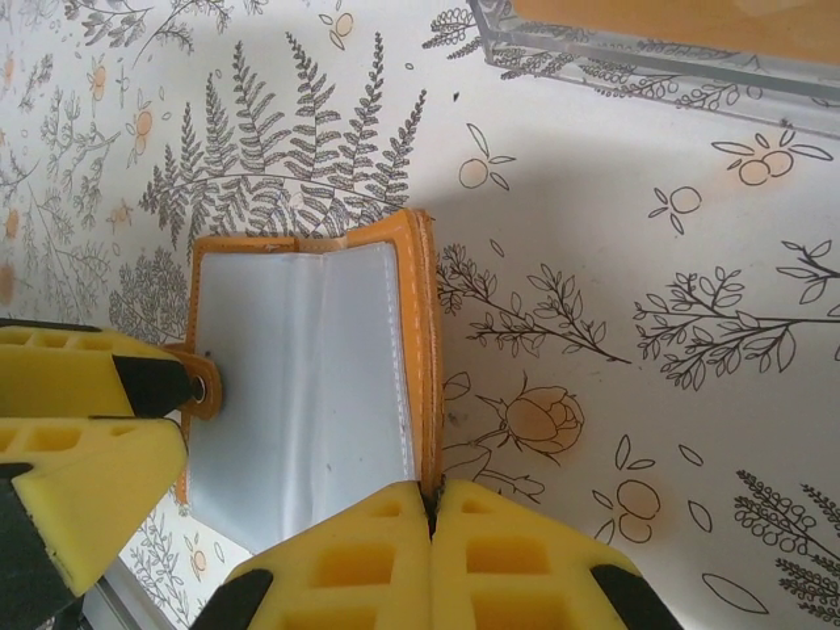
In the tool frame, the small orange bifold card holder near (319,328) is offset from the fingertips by 2.9 cm left, 1.0 cm up and 5.3 cm forward.
